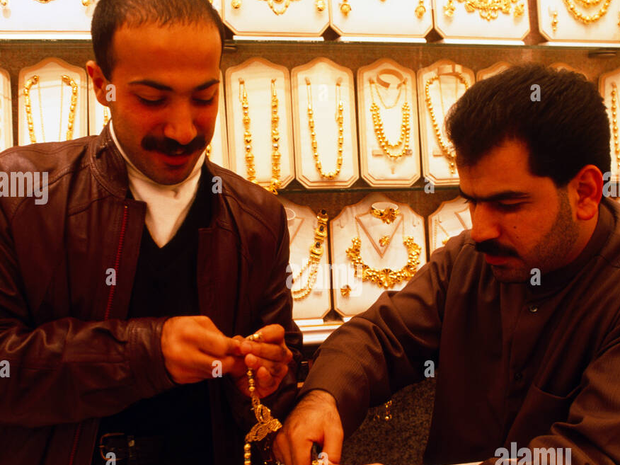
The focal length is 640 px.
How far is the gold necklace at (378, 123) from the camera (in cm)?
265.8
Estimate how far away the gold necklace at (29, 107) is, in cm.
239.5
